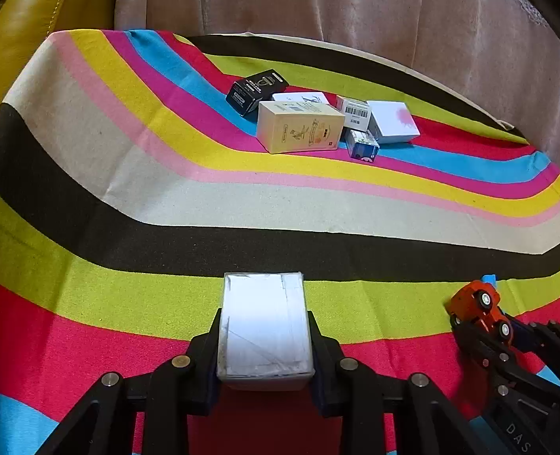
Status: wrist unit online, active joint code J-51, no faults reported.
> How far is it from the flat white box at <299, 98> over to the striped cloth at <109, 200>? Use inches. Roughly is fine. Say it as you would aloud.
Eleven inches
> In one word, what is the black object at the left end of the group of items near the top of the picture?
Box
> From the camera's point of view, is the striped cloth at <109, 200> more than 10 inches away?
Nope
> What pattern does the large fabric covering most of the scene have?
The fabric has broad stripes in many colours.
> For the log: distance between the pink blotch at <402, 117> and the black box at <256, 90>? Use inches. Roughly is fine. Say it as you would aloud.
Nine inches
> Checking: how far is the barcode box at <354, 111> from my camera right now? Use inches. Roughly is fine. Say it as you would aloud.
Twelve inches
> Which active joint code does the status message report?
Joint code J-51
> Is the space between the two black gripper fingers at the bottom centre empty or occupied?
It is occupied by a white item.
